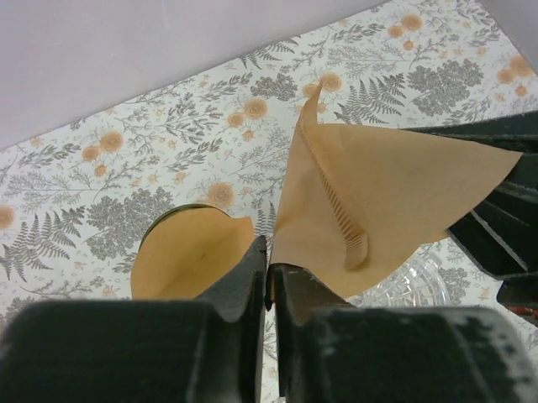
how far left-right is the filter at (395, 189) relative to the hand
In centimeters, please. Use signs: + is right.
4.7
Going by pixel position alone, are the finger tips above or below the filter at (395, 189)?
below
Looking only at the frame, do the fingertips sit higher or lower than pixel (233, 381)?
higher
